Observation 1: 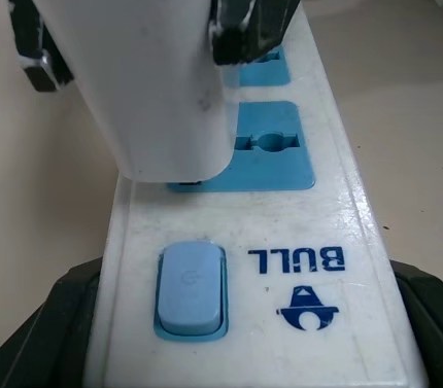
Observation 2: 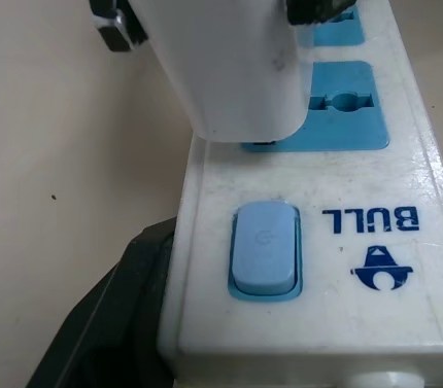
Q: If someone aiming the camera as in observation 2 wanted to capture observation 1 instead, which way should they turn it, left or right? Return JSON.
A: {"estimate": "right"}
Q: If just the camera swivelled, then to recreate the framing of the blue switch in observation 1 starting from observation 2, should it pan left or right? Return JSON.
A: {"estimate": "right"}
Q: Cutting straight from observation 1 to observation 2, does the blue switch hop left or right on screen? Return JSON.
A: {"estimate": "right"}
